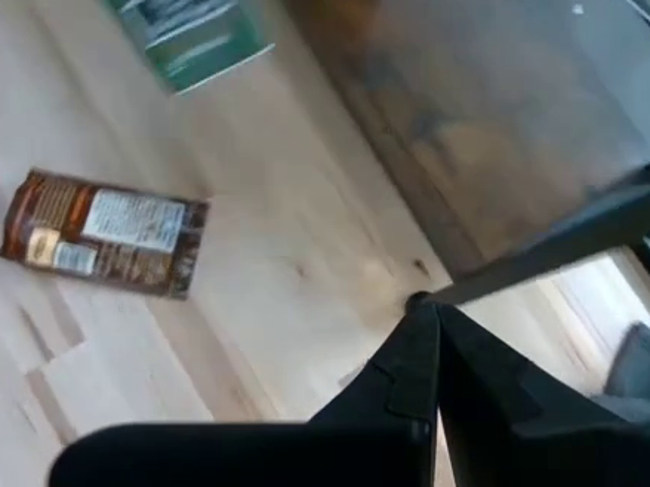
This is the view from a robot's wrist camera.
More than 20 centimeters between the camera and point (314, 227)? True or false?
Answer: true
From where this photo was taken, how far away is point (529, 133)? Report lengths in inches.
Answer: Roughly 13.0 inches from the viewpoint.
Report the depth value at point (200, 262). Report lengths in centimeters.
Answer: Depth: 39.0 centimeters.
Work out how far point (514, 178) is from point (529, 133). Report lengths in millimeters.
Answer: The distance is about 40 millimeters.
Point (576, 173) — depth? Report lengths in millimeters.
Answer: Somewhere near 327 millimeters.
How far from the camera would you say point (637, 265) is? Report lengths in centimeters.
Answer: Somewhere near 43.8 centimeters.
